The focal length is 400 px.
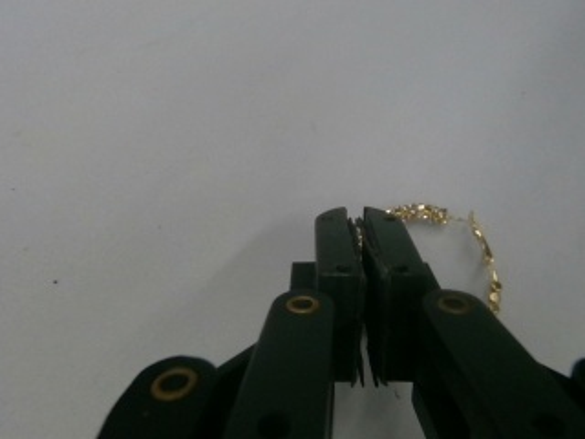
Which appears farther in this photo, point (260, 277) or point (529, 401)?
point (260, 277)

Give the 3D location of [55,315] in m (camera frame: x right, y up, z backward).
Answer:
(-0.064, -0.026, -0.110)

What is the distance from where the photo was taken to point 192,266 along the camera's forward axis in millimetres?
115

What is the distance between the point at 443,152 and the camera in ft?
0.427

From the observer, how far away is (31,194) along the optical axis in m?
0.127

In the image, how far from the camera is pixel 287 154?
0.131 meters

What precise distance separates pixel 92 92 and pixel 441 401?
147 millimetres

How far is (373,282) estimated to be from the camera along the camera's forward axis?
3.23 inches

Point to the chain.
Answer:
(437,220)

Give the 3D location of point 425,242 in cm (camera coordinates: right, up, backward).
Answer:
(4.0, -0.7, -11.6)

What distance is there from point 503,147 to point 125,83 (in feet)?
0.445

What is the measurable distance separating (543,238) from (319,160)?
0.073m

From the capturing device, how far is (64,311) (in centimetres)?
11.1

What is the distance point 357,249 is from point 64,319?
0.081 metres

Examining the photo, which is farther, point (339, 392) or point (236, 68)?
point (236, 68)

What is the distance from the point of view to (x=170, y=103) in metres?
0.142

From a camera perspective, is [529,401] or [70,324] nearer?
[529,401]

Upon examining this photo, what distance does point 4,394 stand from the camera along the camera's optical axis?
102 mm
